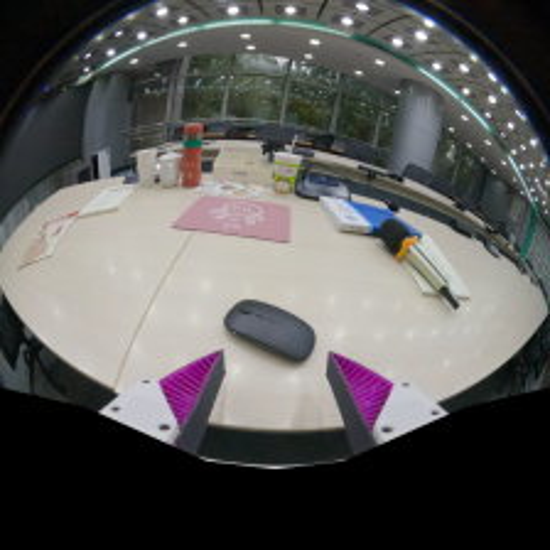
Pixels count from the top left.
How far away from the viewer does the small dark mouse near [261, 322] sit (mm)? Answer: I'd say 236 millimetres.
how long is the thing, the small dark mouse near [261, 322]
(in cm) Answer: It's about 10.3 centimetres long.
